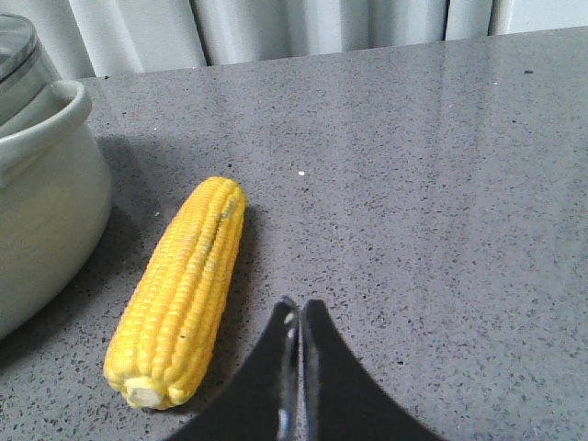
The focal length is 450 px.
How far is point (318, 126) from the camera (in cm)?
42.7
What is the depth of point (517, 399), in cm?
21.3
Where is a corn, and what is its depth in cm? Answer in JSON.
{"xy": [162, 344], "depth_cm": 20.5}
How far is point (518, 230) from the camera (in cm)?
29.4
